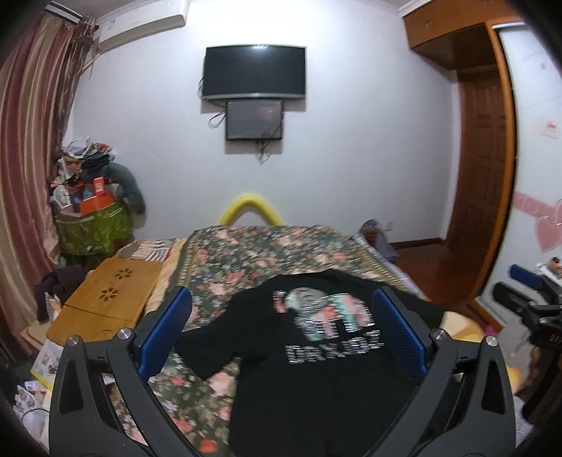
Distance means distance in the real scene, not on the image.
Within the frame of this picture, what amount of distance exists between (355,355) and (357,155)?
157.8cm

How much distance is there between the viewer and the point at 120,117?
1192 mm

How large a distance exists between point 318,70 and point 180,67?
3.456 ft

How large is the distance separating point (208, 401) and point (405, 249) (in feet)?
7.161

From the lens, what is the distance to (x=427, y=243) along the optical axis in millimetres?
2016

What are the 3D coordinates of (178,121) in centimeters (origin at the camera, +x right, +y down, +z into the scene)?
(-75.6, -77.0, 131.2)

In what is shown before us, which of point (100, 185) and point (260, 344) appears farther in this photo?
point (100, 185)

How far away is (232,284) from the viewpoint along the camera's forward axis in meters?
0.666

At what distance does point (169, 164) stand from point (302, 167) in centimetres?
101.5

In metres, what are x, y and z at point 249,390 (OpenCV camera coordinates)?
(-0.046, 0.231, 0.240)

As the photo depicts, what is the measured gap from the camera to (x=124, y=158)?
1.315 meters

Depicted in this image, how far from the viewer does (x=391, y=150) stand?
5.288 ft

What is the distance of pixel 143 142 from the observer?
130.9 cm

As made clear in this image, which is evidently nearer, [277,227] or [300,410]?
[300,410]

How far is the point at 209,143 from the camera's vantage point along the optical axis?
1412mm

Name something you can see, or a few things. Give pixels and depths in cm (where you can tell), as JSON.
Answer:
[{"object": "yellow bed rail", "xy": [249, 201], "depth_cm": 157.9}, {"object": "striped curtain", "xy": [28, 158]}, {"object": "floral bedspread", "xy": [246, 260], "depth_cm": 74.3}, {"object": "small black T-shirt", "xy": [309, 380], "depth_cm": 26.3}, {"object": "wooden lap table", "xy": [109, 302], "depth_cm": 49.8}]

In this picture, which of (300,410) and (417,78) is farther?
(417,78)

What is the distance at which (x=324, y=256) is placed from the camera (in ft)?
2.638
